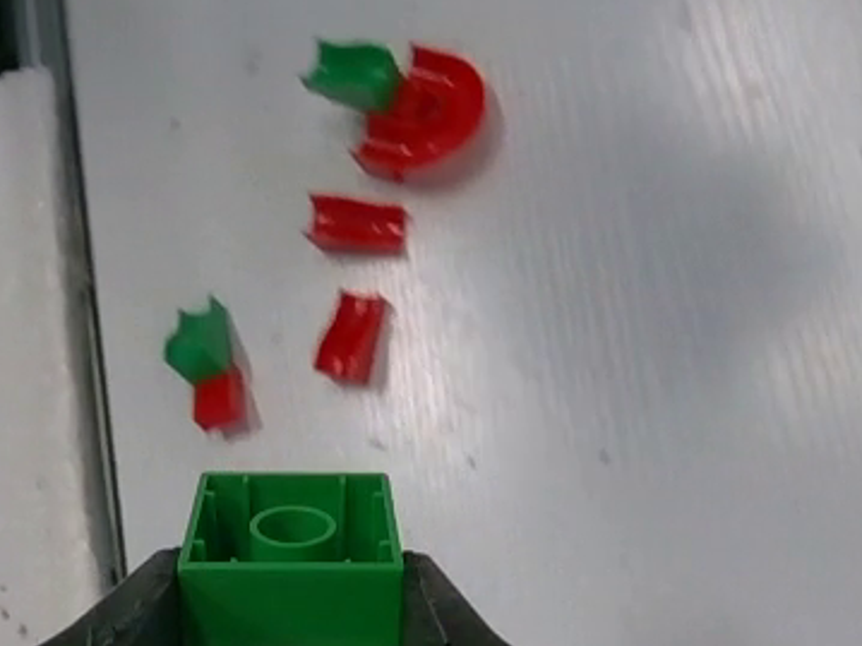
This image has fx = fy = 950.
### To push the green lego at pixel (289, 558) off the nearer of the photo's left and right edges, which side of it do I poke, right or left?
Right.

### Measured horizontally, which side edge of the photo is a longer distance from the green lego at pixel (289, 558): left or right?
Right.

